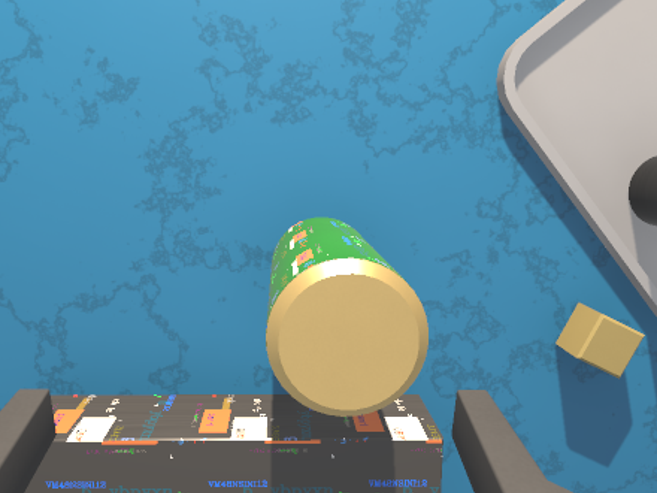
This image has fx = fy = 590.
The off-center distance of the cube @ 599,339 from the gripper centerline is 6.5 inches to the right.
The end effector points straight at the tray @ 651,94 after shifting 7.7 inches to the right and 1.2 inches up.
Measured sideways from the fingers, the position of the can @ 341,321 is 0.9 inches to the right.
